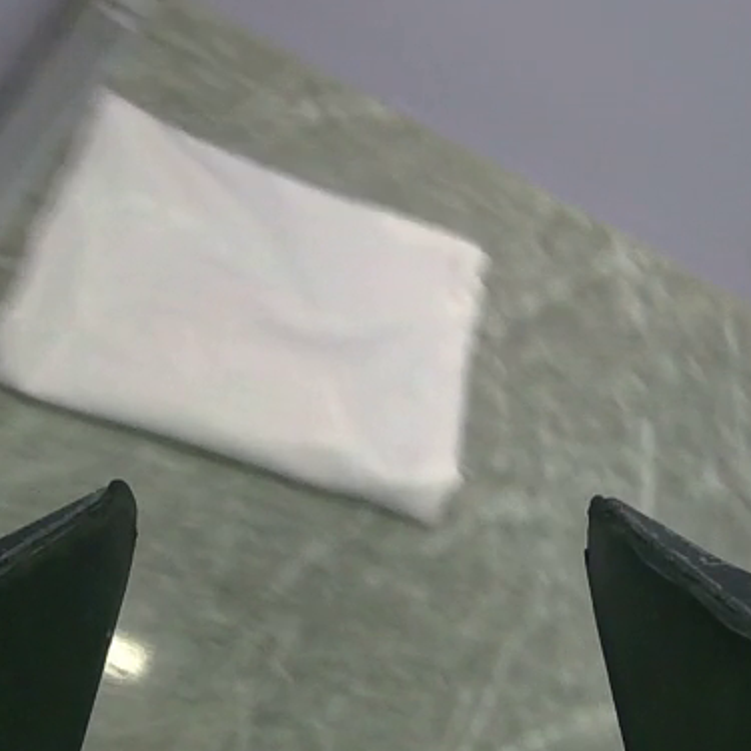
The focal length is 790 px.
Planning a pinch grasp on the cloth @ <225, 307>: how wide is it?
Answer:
approximately 29 cm
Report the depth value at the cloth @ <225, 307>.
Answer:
approximately 50 cm
